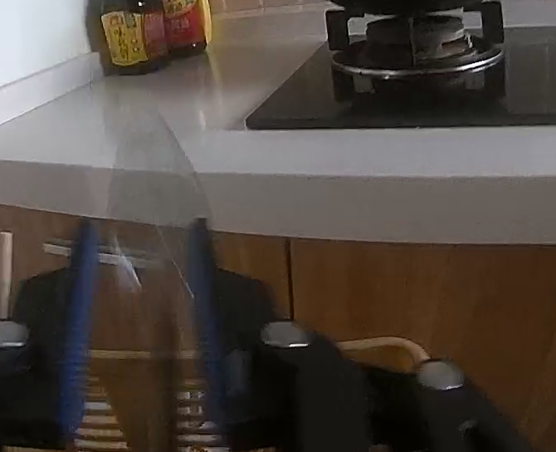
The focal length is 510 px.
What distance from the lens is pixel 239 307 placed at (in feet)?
0.30

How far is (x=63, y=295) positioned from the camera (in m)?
0.08

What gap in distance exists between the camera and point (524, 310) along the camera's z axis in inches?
14.42

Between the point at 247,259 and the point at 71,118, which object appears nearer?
the point at 247,259

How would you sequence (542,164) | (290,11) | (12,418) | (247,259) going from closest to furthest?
(12,418) < (542,164) < (247,259) < (290,11)

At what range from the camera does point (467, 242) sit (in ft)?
1.12

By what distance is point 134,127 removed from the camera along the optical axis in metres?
0.47

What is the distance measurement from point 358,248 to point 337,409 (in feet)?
1.01

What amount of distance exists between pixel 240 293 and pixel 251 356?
0.02 meters

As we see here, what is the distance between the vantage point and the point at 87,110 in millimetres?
553

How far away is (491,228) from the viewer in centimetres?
33.1

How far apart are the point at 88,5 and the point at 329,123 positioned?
488 mm

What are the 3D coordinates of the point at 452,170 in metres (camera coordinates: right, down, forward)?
(0.116, -0.031, 0.324)

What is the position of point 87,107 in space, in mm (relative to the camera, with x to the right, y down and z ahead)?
(-222, -137, 562)

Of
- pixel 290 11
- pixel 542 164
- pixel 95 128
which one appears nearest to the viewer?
pixel 542 164

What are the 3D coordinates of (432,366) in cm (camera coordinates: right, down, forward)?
(2.6, 2.3, 8.0)

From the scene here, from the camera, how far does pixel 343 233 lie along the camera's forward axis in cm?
36.3

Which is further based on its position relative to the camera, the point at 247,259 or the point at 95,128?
the point at 95,128

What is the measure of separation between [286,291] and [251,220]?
0.251 feet

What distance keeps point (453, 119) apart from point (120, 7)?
1.676ft

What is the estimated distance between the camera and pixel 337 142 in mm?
388

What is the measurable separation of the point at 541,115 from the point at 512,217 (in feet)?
0.35
